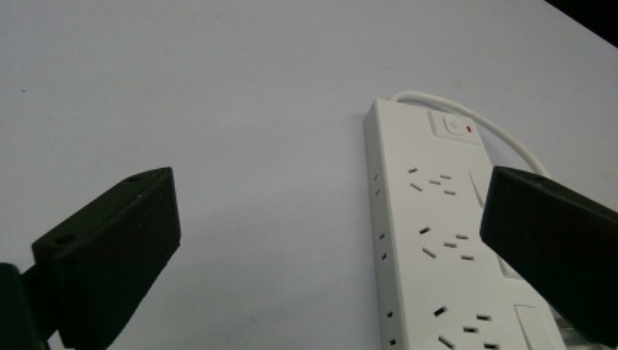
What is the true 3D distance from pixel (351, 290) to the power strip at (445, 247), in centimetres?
5.8cm
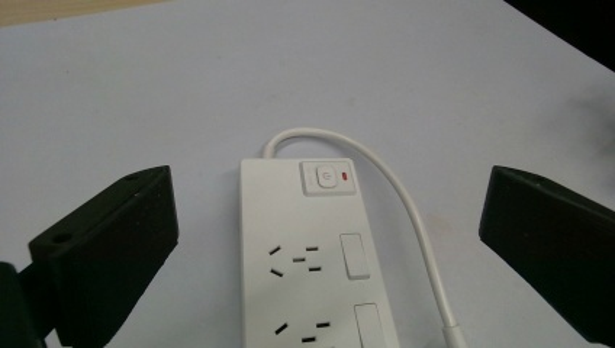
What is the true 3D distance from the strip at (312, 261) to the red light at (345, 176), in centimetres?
6.9cm
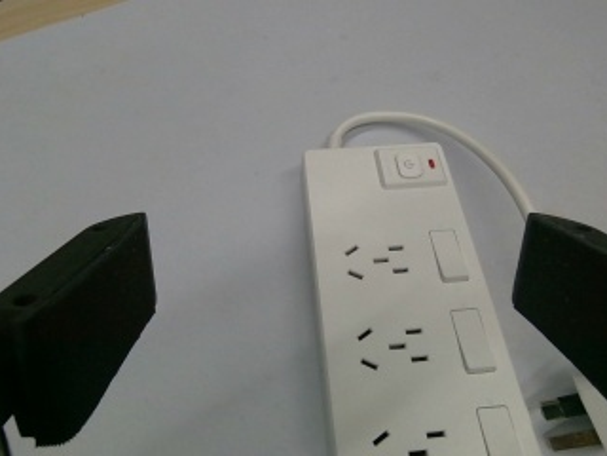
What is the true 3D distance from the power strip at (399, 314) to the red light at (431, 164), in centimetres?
9.4cm
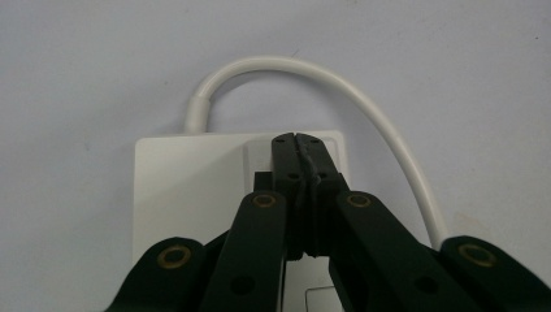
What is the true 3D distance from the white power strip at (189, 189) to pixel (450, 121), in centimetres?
13.9cm
